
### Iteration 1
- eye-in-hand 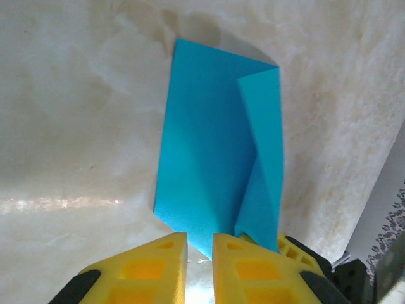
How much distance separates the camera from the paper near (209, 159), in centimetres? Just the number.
16.9

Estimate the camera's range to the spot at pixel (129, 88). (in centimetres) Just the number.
11.9

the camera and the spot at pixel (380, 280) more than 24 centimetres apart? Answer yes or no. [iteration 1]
No.


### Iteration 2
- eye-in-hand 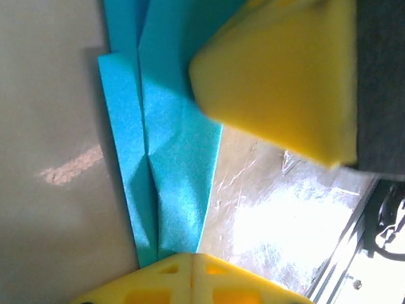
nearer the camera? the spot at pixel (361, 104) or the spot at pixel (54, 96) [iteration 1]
spot at pixel (54, 96)

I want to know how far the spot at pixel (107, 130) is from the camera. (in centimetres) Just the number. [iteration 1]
11.9

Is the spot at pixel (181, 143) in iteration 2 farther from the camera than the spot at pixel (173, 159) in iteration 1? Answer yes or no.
No.

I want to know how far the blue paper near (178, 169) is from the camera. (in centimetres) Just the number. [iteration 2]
8.0

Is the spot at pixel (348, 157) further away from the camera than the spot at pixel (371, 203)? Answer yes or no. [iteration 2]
No.

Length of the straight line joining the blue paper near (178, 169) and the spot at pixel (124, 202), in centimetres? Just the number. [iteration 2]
1.6

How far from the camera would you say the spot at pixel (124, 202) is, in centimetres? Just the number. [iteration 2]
7.3

